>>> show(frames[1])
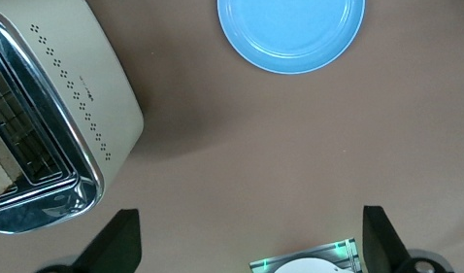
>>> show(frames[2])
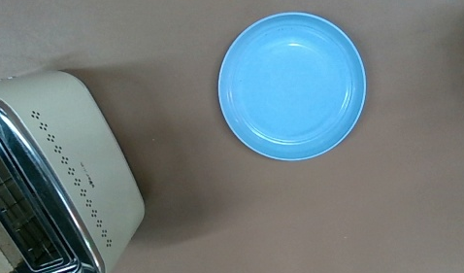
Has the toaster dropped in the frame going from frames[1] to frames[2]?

Yes.

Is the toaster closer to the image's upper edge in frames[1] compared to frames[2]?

Yes.

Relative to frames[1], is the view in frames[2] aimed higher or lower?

Higher.

